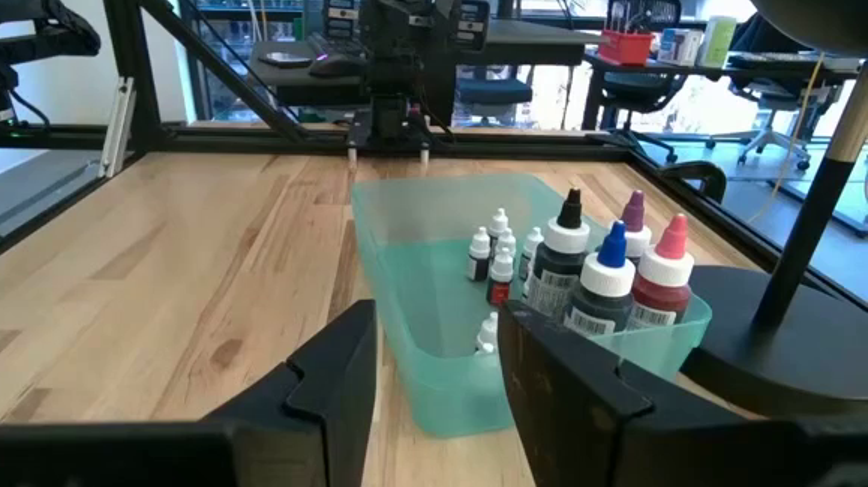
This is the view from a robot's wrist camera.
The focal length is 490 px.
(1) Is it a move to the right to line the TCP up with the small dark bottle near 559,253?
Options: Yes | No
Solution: Yes
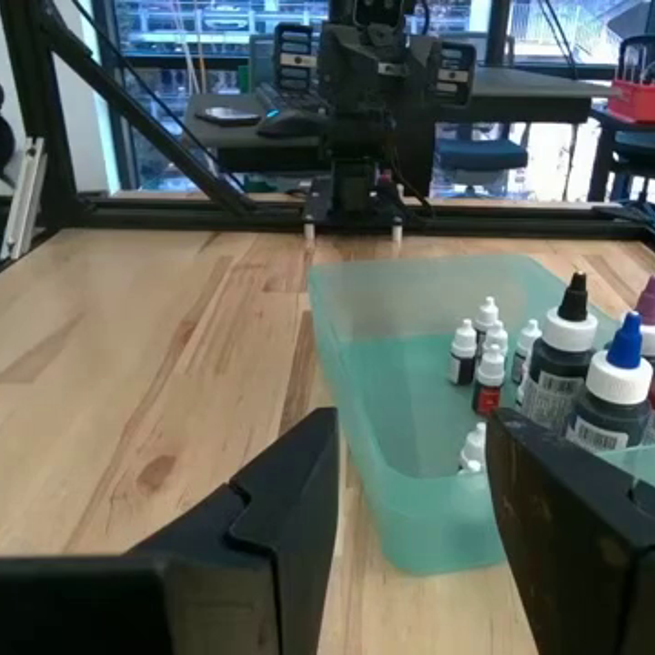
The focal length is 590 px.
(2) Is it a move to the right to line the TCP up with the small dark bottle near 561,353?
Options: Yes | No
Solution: Yes
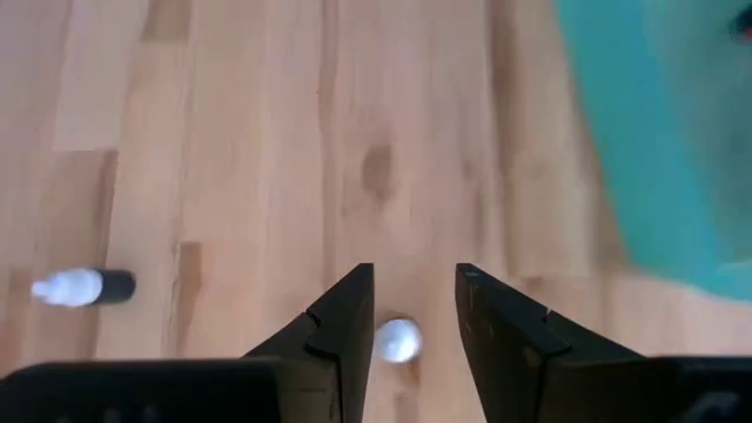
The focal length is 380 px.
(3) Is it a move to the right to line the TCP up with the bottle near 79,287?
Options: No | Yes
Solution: No
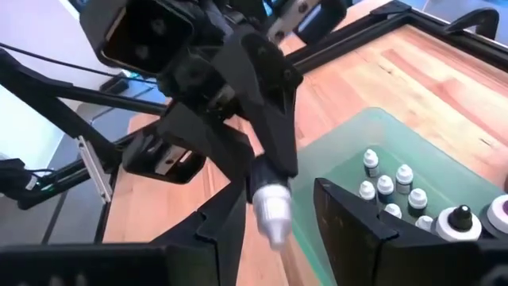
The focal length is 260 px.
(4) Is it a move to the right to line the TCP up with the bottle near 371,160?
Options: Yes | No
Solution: Yes
